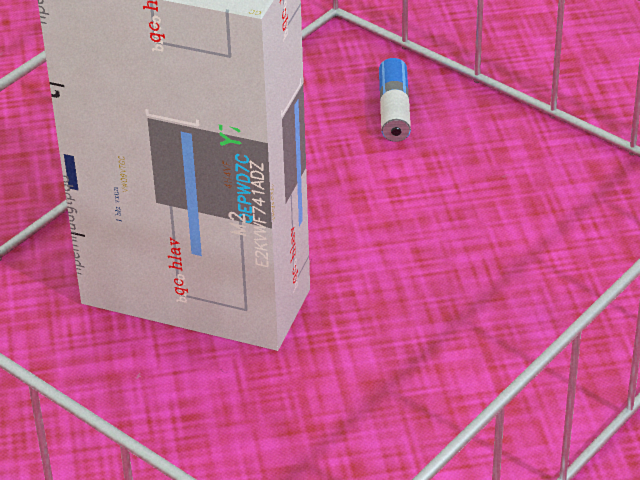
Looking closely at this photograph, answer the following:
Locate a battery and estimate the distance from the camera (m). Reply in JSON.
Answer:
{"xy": [394, 100], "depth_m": 0.937}

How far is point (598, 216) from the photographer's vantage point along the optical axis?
891 mm

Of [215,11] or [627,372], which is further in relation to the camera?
[627,372]

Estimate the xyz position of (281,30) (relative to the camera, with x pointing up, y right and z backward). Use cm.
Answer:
(8.1, -1.5, -73.8)

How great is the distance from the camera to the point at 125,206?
2.635ft

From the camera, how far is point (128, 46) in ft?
2.440

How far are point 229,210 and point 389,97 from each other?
18.1cm

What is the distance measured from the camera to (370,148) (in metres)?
0.932

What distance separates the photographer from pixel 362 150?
931 mm

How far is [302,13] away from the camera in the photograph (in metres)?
1.017

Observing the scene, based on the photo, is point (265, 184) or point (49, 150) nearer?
point (265, 184)

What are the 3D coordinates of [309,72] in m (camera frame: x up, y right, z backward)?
(0.086, -0.005, -0.979)

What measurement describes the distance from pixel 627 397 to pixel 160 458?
0.222 metres

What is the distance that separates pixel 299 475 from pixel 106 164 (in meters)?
0.151

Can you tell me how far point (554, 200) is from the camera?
0.901 metres

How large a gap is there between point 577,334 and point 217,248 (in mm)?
170

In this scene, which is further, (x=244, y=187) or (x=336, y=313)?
(x=336, y=313)

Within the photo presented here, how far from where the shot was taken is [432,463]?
659 mm
